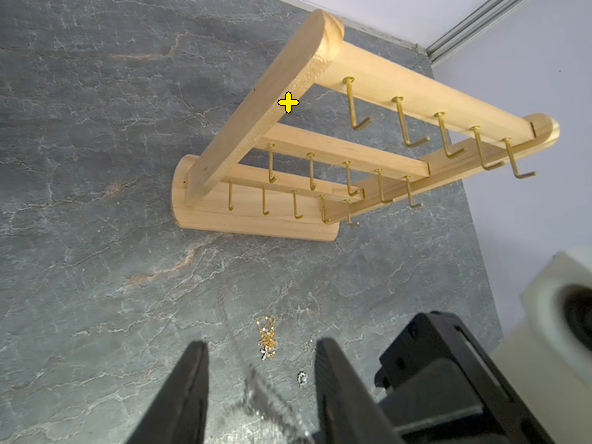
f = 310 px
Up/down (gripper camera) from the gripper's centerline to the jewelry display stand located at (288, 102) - Up
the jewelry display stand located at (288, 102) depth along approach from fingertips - 0.126 m
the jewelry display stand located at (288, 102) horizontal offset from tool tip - Right: 0.020 m
